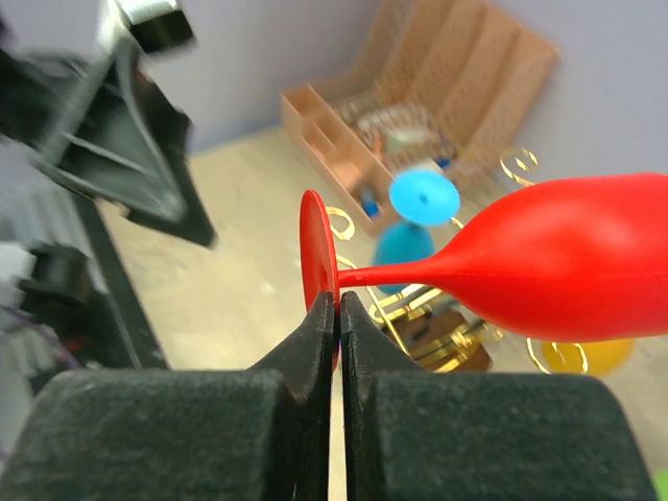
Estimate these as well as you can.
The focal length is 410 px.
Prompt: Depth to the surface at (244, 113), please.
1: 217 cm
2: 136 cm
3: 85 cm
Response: 3

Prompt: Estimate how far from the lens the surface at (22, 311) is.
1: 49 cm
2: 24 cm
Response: 1

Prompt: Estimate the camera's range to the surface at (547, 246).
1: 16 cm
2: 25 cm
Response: 1

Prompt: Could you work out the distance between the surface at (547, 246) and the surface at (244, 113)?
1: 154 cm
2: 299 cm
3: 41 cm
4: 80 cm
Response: 4

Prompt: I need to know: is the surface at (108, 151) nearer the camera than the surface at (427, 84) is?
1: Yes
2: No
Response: 1

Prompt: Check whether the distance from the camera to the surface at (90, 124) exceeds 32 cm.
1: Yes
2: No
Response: 2

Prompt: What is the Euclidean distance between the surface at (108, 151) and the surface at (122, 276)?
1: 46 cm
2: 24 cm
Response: 1

